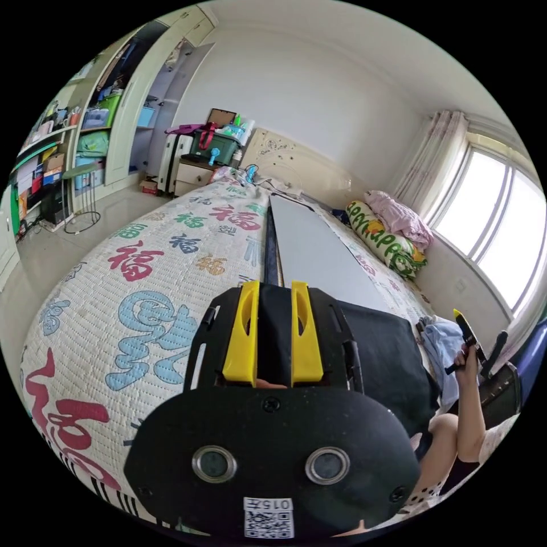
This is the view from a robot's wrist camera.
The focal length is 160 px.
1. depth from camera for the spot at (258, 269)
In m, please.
0.56 m
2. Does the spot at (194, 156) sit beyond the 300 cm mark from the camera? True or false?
false
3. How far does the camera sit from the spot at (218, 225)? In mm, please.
690 mm
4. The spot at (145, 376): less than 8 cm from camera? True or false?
false
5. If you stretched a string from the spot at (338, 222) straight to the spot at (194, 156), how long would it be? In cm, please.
229 cm
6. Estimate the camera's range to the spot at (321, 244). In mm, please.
966 mm
